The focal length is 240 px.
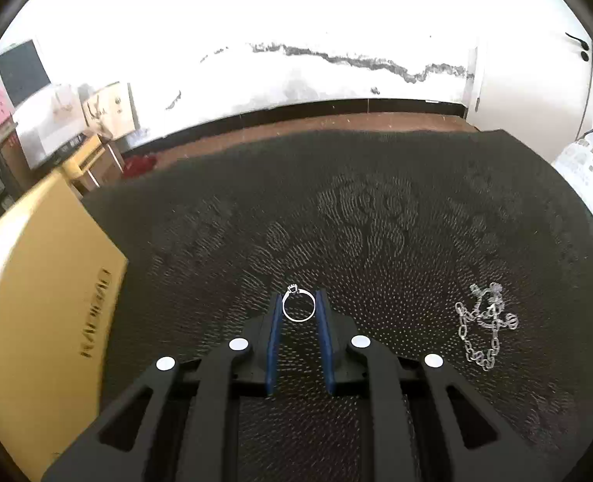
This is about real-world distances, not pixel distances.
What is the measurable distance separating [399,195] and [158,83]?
4.854 ft

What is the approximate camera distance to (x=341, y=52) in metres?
1.019

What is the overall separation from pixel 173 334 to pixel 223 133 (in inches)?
56.87

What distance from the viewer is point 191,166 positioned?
10.68 inches

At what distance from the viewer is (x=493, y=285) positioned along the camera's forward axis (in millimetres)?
132

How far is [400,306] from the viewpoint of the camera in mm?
137

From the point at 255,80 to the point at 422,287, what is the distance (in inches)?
54.44

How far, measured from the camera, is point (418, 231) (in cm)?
17.2

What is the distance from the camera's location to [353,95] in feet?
4.046

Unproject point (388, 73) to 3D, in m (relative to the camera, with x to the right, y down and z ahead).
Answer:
(0.563, -1.025, 1.117)

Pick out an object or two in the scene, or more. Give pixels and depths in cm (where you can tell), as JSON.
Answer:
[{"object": "dark patterned cloth", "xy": [372, 220], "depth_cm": 18.4}, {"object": "yellow box", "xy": [51, 317]}, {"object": "silver chain", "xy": [483, 326]}]

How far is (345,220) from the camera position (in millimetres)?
187

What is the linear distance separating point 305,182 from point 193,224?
0.366 feet

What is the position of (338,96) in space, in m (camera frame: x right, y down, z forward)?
(0.257, -0.871, 1.237)

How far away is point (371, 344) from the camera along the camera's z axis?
0.253ft

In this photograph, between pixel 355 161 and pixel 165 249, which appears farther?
pixel 355 161

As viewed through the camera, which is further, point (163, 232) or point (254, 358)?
point (163, 232)
